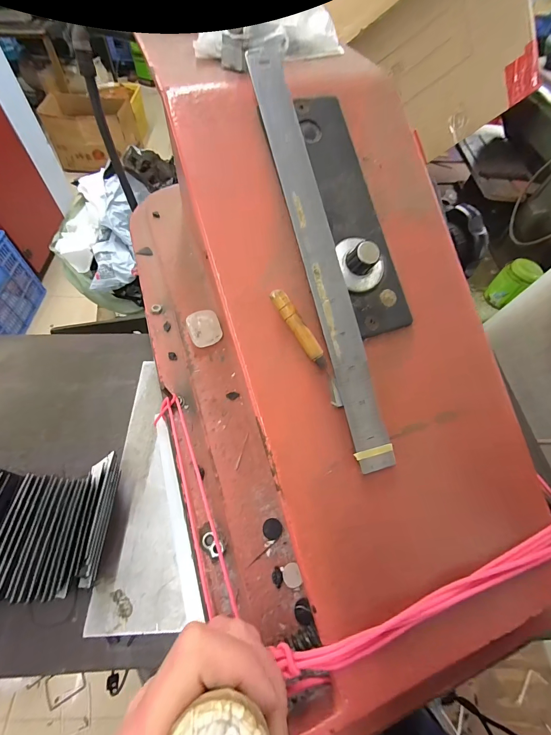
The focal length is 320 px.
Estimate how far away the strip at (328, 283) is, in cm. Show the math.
Edge pixels: (259, 46), (380, 472)
Real size parallel to the image plane ~ 32.5 cm
Size in pixels = sqrt((380 - 259)**2 + (472 - 46)**2) = 443 px
Depth = focal length * real size / size in pixels = 320 * 32.5 / 443 = 23.5 cm
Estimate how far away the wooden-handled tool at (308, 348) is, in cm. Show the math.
Edge pixels: (272, 290), (342, 407)
Real size parallel to the image plane ~ 9.5 cm
Size in pixels = sqrt((342 - 272)**2 + (407 - 290)**2) = 136 px
Depth = focal length * real size / size in pixels = 320 * 9.5 / 136 = 22.4 cm
